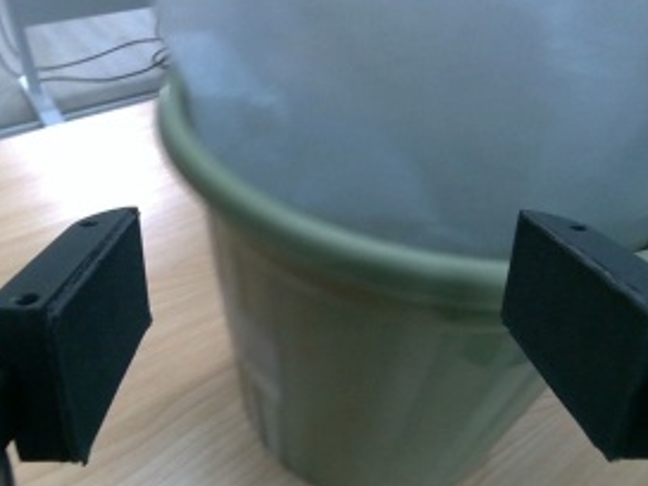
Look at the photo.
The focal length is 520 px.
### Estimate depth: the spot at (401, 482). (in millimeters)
255 millimeters

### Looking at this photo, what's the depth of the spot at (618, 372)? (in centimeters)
8.1 centimeters

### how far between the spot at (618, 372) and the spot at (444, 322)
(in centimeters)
7.8 centimeters

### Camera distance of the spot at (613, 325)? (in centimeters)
8.3 centimeters

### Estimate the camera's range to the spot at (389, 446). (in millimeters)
225 millimeters

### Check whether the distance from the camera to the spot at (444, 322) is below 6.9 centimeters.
no

